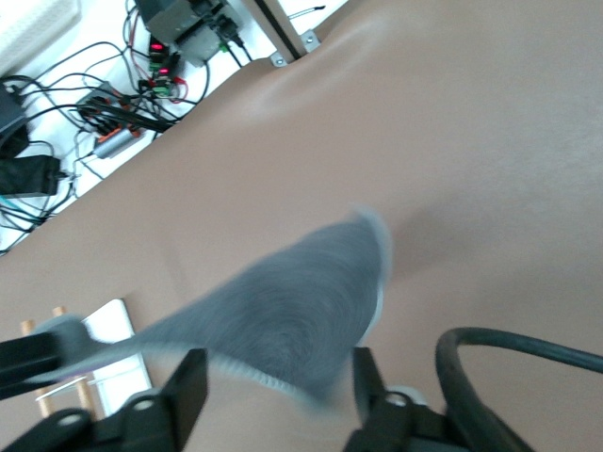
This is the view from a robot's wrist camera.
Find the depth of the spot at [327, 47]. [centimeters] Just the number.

55.8

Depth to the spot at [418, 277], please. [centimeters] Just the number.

48.2

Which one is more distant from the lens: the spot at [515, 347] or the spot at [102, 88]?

spot at [102, 88]

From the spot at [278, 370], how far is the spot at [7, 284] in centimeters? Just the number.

85.5

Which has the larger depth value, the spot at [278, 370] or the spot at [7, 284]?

spot at [7, 284]

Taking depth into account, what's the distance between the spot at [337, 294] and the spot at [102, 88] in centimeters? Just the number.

70.0

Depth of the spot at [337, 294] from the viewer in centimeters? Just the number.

24.4

